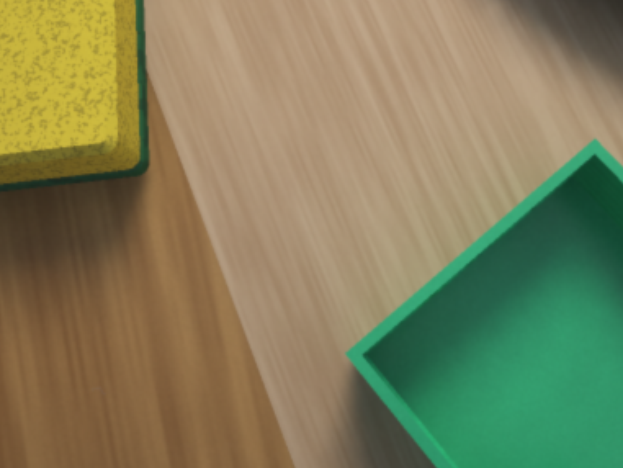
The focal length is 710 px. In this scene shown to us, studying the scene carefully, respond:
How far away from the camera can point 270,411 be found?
17.3 cm

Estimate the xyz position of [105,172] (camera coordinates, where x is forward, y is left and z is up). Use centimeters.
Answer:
(18.1, 5.1, 1.6)

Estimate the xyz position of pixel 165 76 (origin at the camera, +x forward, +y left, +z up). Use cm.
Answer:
(19.0, 3.9, 4.2)

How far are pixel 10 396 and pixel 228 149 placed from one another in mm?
80

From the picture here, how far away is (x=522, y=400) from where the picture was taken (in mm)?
163

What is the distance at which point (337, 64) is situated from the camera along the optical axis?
185 mm

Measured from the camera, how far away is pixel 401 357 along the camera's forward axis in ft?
0.55

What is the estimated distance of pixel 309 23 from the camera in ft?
0.62

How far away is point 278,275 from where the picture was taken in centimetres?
17.8

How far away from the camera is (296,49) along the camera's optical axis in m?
0.19

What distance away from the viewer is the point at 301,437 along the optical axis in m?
0.17

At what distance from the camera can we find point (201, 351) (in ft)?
0.58

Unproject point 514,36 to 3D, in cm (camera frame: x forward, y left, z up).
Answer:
(18.0, -5.4, 5.2)
